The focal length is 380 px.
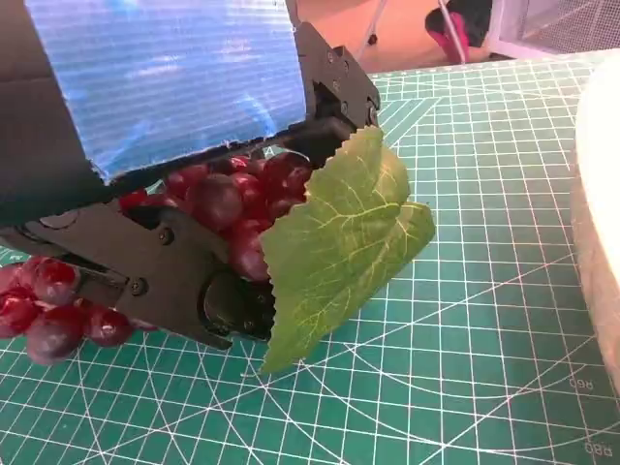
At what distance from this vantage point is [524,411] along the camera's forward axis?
0.360 ft

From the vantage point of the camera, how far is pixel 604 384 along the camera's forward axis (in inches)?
4.37

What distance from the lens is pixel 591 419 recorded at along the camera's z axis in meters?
0.105

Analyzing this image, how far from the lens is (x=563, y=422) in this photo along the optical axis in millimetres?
106

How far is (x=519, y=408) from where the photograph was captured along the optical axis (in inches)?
4.34

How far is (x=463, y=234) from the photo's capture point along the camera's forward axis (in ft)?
0.521

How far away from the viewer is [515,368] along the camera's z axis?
0.387 ft
